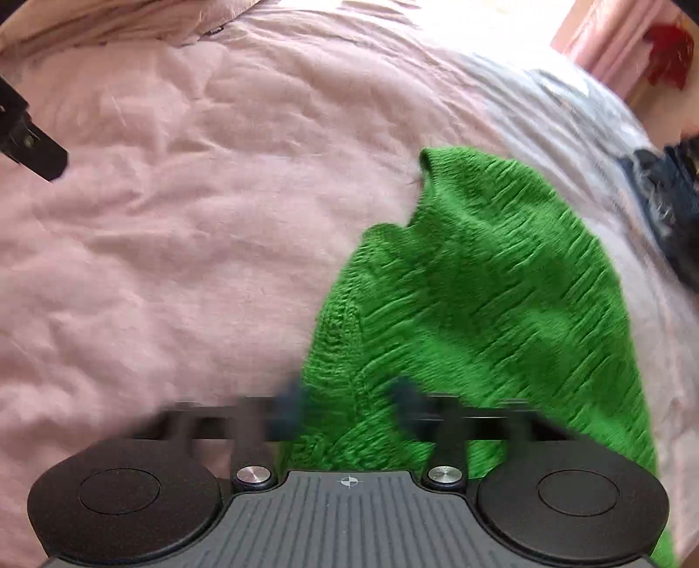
- Euclidean distance the surface at (182, 388) to the surface at (81, 364): 0.073 m
- the surface at (81, 364) camera range: 0.148 m
- sensor-to-surface at (141, 362) distance: 0.161 m
